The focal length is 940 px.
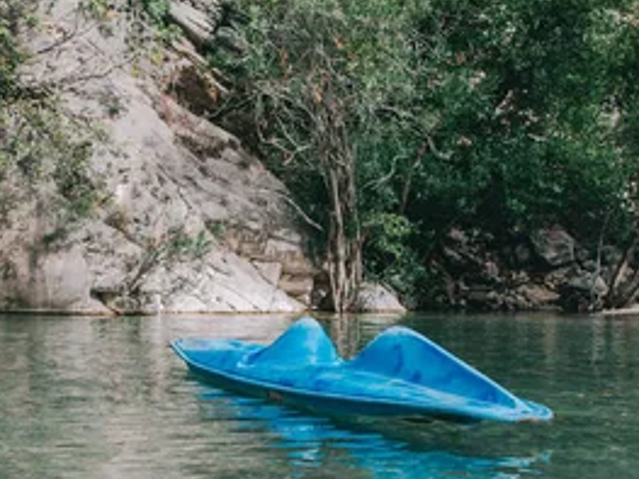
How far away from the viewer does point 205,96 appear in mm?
22626

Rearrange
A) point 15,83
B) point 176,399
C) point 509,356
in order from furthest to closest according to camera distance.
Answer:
point 15,83
point 509,356
point 176,399

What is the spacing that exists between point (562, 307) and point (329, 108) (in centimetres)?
797

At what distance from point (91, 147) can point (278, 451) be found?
1332 cm

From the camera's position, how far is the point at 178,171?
19.7 meters

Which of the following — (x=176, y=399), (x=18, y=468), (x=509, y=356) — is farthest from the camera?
(x=509, y=356)

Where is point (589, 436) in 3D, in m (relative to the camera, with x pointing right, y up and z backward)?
(1.40, -1.04, -5.07)

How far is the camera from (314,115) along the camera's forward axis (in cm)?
2018

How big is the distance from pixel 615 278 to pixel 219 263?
29.8 ft

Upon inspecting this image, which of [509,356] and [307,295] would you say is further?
[307,295]

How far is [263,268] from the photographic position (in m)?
20.1

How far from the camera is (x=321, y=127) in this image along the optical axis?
20.1m

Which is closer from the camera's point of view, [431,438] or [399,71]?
[431,438]

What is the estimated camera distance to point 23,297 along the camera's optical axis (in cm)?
1615

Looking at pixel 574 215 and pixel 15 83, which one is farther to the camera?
pixel 574 215

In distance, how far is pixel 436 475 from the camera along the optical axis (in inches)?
158

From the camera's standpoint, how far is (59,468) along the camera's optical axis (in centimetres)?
394

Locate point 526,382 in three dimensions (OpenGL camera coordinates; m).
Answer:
(1.54, -1.09, -7.27)

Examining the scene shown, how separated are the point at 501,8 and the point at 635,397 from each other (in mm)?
16323

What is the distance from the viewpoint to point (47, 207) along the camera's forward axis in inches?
644

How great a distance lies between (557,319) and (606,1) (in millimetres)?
7390

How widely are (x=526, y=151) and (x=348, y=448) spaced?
58.8ft

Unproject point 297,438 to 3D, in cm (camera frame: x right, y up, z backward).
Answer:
(-11, -101, -476)
